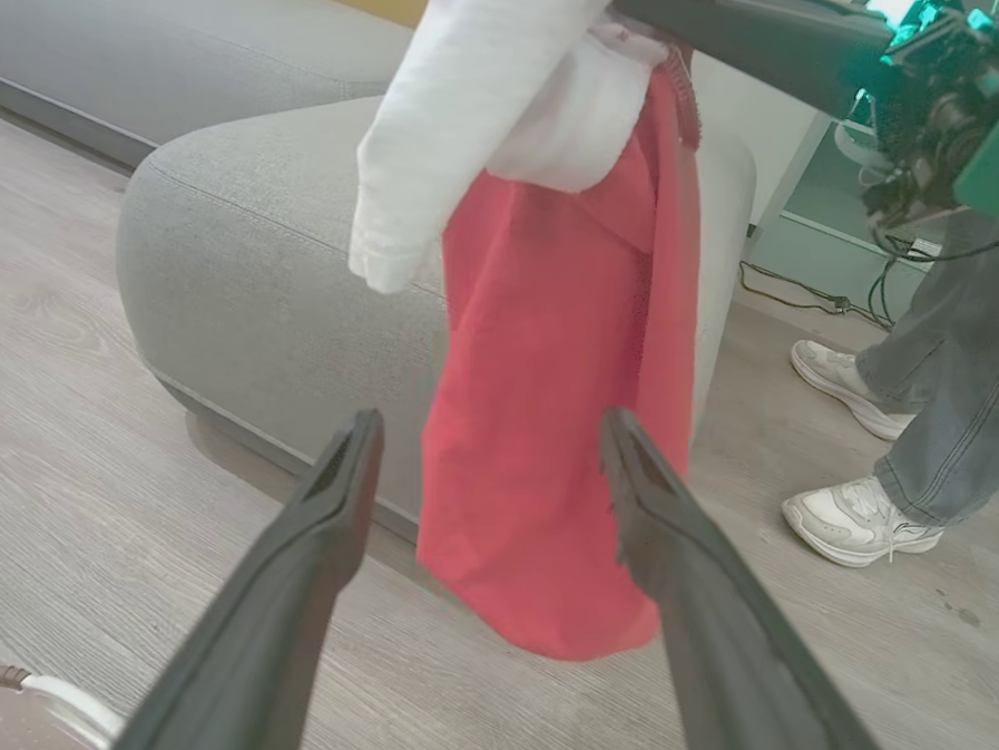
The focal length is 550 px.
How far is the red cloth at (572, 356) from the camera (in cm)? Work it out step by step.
True size ≈ 9.8 cm
Opposite edges: (449, 350), (691, 362)
Apparent size = sqrt((691 - 449)^2 + (362 - 350)^2) = 242 px
Distance = focal length * true size / apparent size = 550 * 9.8 / 242 = 22.3 cm
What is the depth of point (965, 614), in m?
0.732
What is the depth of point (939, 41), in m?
0.149
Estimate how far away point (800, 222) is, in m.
1.495
